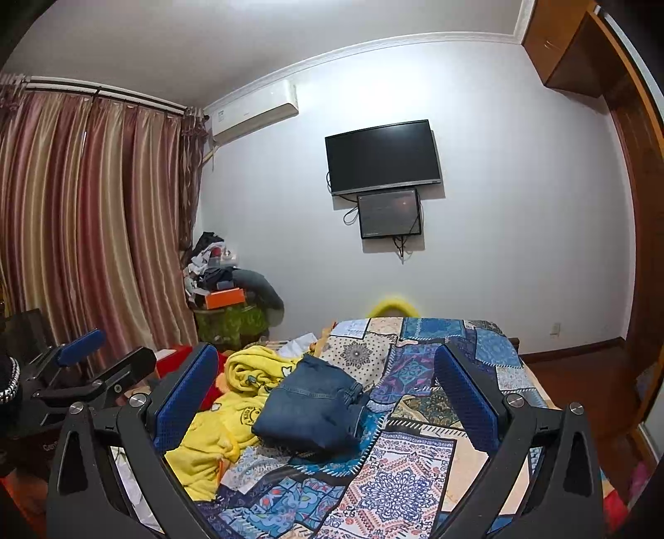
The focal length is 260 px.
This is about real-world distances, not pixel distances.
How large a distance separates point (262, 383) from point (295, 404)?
21.4 centimetres

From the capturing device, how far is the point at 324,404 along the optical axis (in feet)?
1.673

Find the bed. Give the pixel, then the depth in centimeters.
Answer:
(415, 473), 33.2 centimeters

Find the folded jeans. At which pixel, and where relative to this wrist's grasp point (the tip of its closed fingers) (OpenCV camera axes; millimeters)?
(311,411), offset (-26, 256, 365)

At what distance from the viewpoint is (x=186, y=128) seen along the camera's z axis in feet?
6.029

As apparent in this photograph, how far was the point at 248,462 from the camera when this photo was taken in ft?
1.451

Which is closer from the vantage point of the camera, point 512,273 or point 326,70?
point 512,273

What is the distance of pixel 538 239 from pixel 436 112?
1.076 meters

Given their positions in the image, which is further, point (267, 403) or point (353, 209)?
point (353, 209)

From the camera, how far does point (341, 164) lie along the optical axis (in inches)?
62.69

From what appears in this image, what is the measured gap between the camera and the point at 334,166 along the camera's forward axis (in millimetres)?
1613

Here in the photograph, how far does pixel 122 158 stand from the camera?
1360 millimetres

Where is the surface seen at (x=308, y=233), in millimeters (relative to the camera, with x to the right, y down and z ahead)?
(-112, -295, 1838)

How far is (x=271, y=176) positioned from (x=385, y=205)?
93.2 centimetres

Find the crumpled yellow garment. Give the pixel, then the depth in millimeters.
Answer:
[245,398], 664 millimeters

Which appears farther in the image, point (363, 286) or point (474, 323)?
point (363, 286)

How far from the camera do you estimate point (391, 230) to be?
1540 millimetres

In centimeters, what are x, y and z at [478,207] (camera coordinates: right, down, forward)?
(97.2, -42.1, 136.2)

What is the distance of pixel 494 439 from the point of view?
0.055 meters

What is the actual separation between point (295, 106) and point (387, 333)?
174.8cm
